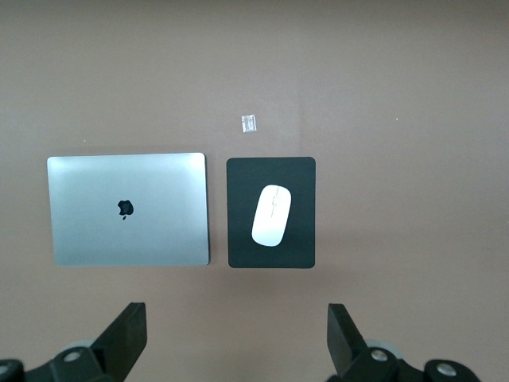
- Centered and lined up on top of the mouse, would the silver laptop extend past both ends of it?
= yes
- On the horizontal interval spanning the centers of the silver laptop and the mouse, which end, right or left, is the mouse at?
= right
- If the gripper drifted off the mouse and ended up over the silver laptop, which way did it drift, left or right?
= left
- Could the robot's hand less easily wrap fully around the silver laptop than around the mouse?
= yes
